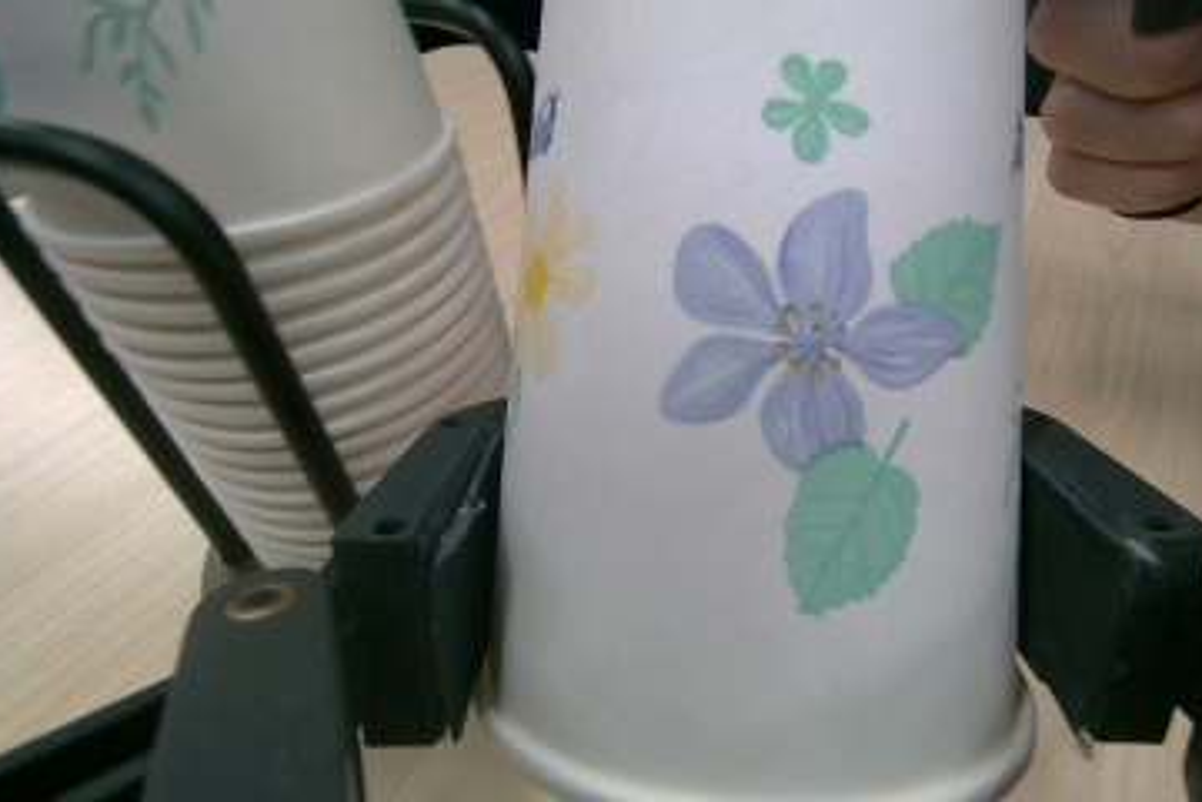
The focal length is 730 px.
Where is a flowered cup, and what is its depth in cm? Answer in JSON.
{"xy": [759, 649], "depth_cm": 5.5}
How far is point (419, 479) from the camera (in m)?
0.071
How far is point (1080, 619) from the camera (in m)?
0.064
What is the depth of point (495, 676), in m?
0.070
